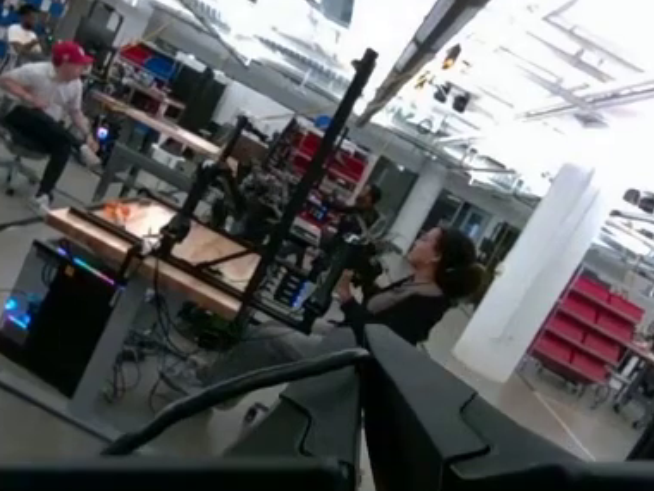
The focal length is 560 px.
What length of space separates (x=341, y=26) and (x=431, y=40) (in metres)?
1.83

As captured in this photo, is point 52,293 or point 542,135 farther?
point 542,135

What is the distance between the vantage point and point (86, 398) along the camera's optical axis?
2.19 meters

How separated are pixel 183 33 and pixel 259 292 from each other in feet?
13.01

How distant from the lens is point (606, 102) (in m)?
4.25

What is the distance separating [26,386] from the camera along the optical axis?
7.083ft

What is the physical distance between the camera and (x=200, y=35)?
5269 mm

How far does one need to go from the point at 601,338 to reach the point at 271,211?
365.3cm

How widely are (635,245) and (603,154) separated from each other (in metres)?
0.92

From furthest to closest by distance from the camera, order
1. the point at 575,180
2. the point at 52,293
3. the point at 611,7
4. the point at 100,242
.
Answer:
the point at 575,180, the point at 611,7, the point at 52,293, the point at 100,242

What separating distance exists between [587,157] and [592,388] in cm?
214.0

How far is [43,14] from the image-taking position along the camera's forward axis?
5.09 meters

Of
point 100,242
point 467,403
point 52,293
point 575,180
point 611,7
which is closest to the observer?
point 467,403

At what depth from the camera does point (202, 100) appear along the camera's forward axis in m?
5.16

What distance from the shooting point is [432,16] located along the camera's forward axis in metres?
3.14

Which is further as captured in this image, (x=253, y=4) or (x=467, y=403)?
(x=253, y=4)

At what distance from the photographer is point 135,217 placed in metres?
2.38

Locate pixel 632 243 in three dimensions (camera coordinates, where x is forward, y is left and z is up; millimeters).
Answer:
(5016, -2708, 15)

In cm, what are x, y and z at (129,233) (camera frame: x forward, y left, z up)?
(215.6, 77.3, 4.7)

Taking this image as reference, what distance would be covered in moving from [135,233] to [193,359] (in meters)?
1.11

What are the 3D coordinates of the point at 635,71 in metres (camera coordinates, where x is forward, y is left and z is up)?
(3.939, -2.146, 1.210)

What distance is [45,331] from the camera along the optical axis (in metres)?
2.25
